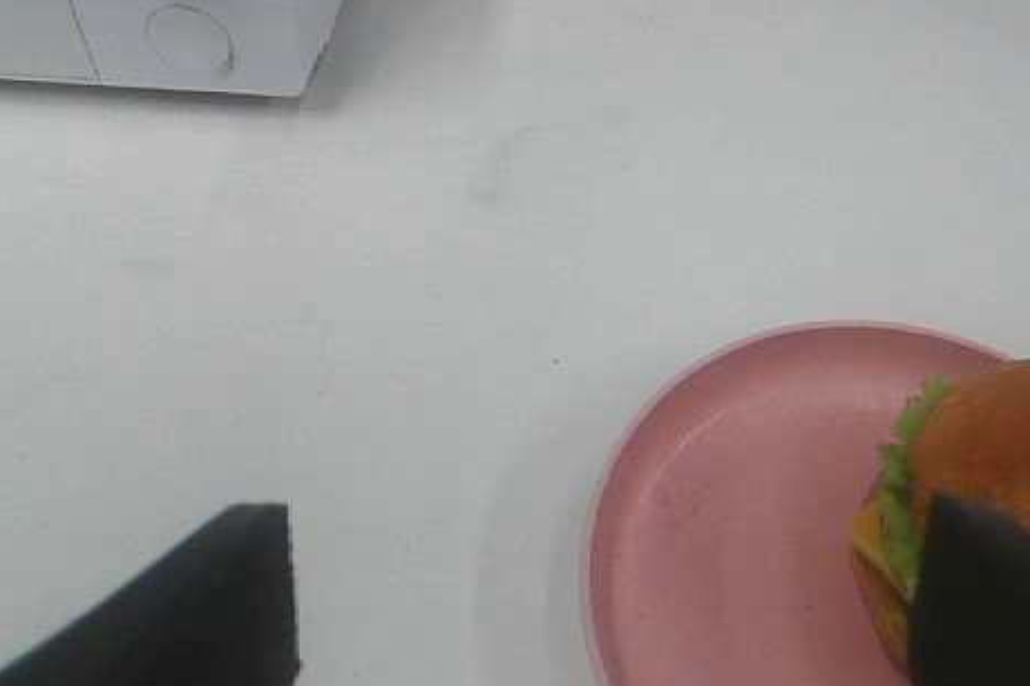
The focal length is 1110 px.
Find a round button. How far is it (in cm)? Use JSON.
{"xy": [188, 36], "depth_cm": 48.8}
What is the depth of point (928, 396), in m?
0.34
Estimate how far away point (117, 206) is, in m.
0.48
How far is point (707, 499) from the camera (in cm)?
39.0
